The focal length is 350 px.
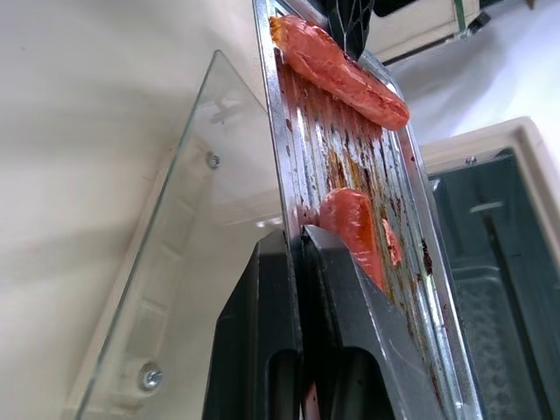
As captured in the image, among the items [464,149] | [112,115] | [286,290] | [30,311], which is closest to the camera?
[286,290]

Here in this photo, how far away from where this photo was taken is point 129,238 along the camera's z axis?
16.0 centimetres

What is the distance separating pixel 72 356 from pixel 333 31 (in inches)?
7.09

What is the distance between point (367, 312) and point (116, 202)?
13.7cm

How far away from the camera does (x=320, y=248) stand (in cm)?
7.5

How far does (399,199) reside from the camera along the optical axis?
18.7 centimetres

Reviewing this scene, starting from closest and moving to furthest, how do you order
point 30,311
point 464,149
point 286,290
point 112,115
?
point 286,290 < point 30,311 < point 112,115 < point 464,149

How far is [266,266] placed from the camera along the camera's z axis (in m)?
0.072

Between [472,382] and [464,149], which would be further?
[464,149]

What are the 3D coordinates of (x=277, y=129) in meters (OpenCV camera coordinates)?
(0.001, -0.025, 0.110)

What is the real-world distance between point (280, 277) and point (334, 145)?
9.3cm

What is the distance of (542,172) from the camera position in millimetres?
211

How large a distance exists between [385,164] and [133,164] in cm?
13.2

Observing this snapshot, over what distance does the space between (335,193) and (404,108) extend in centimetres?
9.8

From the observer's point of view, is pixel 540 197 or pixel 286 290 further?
pixel 540 197

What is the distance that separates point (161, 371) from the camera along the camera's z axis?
0.154 m

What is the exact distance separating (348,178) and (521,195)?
0.150m

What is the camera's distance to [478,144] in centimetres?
24.9

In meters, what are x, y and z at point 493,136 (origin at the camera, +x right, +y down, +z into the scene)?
(0.155, -0.052, 0.244)

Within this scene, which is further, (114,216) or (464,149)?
(464,149)

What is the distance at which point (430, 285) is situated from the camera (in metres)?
0.184

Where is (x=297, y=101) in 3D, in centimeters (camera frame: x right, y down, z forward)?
(0.8, -4.2, 13.5)

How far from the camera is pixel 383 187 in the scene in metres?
0.176
